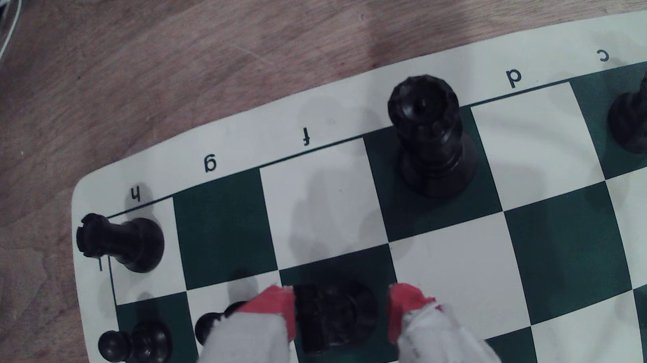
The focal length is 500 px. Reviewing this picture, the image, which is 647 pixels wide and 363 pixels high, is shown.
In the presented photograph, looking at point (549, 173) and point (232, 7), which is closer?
point (549, 173)

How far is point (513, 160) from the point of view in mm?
148

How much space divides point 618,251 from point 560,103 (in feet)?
0.18

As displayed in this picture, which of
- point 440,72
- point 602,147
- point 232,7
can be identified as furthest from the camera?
point 232,7

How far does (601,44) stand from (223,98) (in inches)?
5.77

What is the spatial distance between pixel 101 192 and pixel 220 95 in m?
0.07

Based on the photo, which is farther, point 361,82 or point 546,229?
point 361,82

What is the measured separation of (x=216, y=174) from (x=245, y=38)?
0.06 meters

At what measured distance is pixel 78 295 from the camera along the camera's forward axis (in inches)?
7.35

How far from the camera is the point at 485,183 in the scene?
14.9 centimetres

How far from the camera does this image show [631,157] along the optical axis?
0.14 metres

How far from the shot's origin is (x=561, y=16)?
15.5 cm

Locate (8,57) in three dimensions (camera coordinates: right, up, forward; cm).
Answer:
(-21.9, 8.9, 25.5)

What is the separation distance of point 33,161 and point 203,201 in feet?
0.39

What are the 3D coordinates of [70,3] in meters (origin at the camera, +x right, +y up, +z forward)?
(-0.156, 0.112, 0.241)

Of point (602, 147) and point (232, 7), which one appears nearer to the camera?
point (602, 147)

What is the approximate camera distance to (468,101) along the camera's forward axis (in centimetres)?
15.7

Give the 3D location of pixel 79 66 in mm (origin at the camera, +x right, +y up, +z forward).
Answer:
(-129, 62, 221)

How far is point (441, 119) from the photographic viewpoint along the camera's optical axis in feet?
0.35

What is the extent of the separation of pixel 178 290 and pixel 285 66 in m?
0.09

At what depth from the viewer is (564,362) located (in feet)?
0.42

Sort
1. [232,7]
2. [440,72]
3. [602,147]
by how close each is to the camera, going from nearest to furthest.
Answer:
[602,147] → [440,72] → [232,7]

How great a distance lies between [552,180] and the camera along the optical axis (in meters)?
0.14
